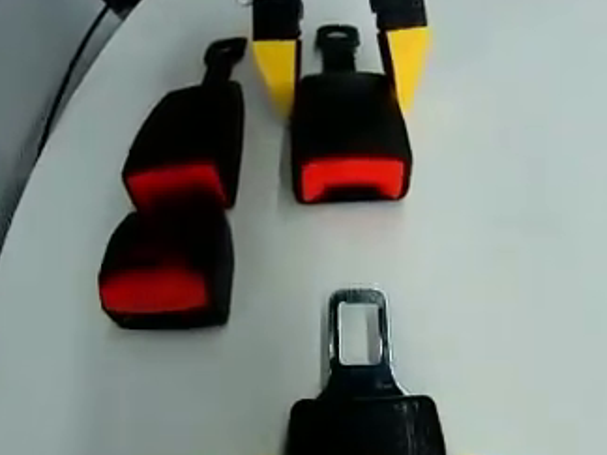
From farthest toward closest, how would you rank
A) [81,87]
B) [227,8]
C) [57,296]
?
[227,8] → [81,87] → [57,296]

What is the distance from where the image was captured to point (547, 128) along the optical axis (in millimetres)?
203

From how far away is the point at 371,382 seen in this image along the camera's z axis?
12.5 cm

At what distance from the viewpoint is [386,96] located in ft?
0.57

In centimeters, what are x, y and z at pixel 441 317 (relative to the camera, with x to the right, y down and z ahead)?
(5.3, 3.4, 14.4)

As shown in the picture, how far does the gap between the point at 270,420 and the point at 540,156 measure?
19.0 cm

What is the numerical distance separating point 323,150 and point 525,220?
0.10 m

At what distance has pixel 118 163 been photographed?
210 mm

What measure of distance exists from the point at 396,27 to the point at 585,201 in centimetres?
13.1

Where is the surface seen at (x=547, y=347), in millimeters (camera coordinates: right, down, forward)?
(98, 45, 133)

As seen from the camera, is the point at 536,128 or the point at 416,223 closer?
the point at 416,223

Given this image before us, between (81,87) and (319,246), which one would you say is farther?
(81,87)

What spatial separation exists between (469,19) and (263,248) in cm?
26.1

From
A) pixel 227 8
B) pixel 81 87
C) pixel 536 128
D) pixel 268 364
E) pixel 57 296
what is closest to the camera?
pixel 268 364

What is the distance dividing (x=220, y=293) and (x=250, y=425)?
0.05 metres

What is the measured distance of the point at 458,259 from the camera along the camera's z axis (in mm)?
158

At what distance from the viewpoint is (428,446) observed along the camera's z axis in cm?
10.1

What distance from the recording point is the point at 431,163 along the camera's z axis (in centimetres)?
18.8

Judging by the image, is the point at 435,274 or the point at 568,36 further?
the point at 568,36

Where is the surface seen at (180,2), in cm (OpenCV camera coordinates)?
(-12.4, -22.4, 33.3)

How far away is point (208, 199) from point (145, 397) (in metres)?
0.09

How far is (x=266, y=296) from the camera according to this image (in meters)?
0.16

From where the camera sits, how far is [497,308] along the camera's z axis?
0.474 feet
